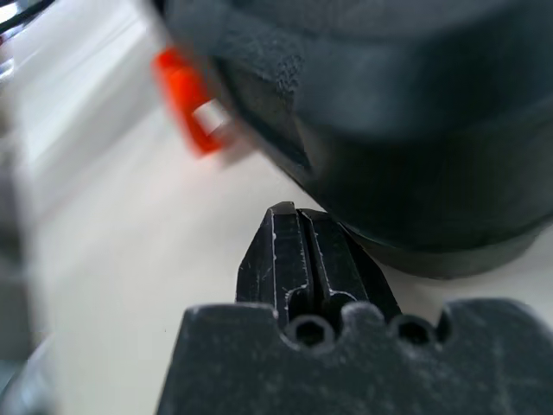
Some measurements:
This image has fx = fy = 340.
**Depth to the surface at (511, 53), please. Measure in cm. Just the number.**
6.6

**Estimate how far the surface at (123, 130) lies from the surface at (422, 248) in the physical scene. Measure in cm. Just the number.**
19.2

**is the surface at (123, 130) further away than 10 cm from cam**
Yep

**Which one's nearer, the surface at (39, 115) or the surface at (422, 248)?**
surface at (422, 248)

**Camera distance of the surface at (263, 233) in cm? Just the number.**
7.8

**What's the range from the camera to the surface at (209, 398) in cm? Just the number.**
4.3

